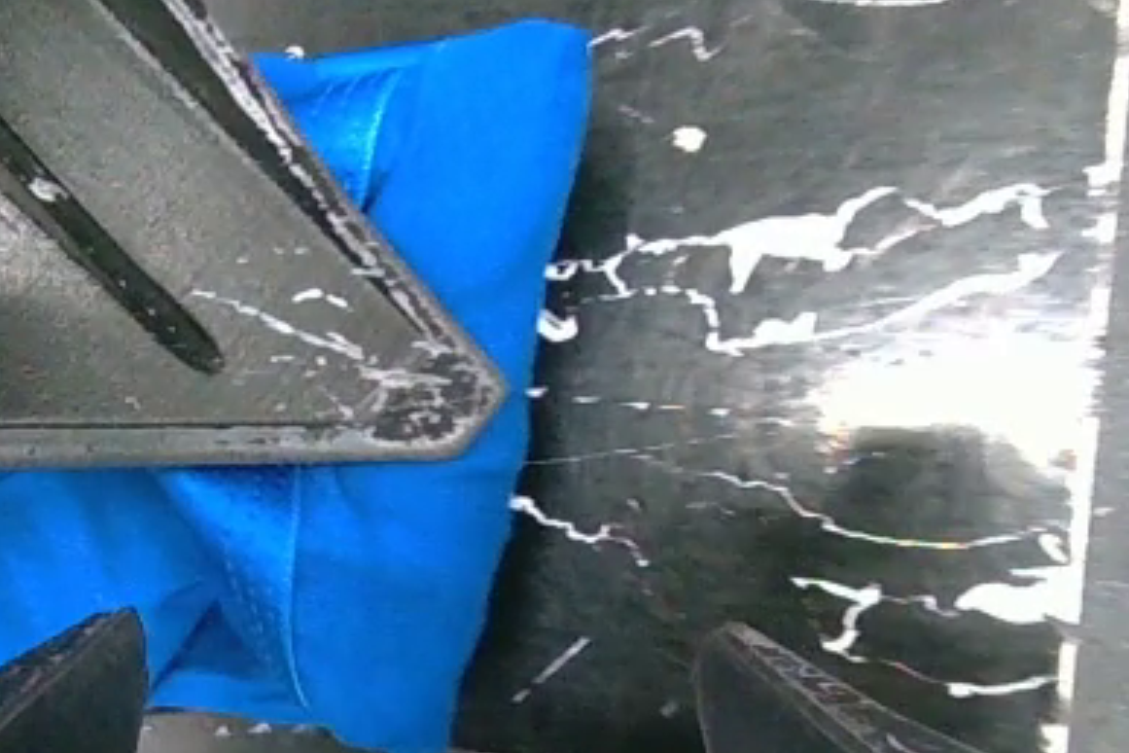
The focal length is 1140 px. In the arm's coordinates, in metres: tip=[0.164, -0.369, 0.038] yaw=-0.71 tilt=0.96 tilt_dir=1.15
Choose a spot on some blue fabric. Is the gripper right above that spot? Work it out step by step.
Blue fabric: at (307, 596)
Going straight down, the gripper lands at: (429, 651)
Offset right in the picture ≈ -0.012 m
Offset up in the picture ≈ 0.007 m
Picture right, in the arm's axes = (cos(yaw), sin(yaw)) = (cos(-0.71), sin(-0.71)) = (0.758, -0.652)
Picture up, in the arm's axes = (-sin(yaw), cos(yaw)) = (0.652, 0.758)
Move = offset right × picture right + offset up × picture up = -0.012 × (0.758, -0.652) + 0.007 × (0.652, 0.758) = (-0.005, 0.013) m
Goal = tip + move = (0.164, -0.369) + (-0.005, 0.013) = (0.159, -0.356) m
Distance to move = √((-0.005)² + 0.013²) = 0.014 m
Lined up (within 0.02 m)? 0.014 < 0.02, so yes
